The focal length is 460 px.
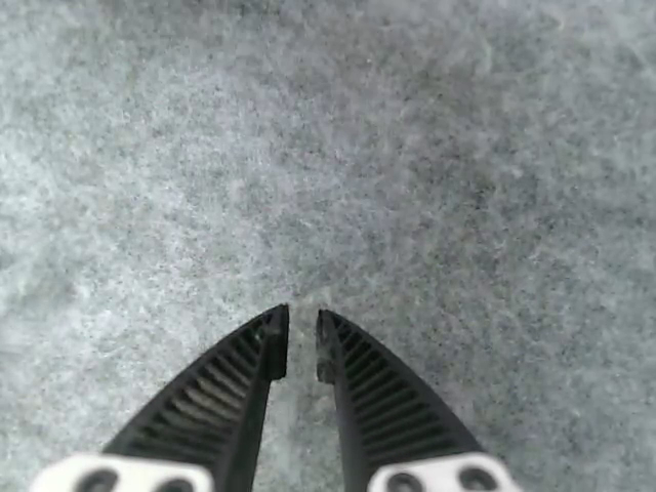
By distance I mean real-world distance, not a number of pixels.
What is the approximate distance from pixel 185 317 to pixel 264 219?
39 millimetres

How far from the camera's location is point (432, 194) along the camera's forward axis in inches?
5.74

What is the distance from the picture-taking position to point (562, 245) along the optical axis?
145 millimetres

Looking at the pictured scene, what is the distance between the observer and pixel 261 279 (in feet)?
0.472

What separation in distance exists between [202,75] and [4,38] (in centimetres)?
6.8

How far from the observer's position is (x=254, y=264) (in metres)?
0.144

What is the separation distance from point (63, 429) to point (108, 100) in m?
0.104

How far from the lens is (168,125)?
0.488 ft

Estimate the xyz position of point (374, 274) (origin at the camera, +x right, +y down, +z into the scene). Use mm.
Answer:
(12, 8, 144)

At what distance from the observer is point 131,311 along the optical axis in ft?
0.472

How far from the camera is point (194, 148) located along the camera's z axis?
0.485ft

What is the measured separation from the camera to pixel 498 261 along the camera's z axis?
0.144 m

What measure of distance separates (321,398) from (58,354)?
0.271ft

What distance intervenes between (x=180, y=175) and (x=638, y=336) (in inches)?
5.97

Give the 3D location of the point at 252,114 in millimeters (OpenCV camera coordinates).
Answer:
(-27, -43, 149)

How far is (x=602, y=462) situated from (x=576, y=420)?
15 mm

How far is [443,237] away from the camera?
14.5cm

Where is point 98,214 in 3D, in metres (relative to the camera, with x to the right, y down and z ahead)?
(-0.075, -0.010, 0.146)
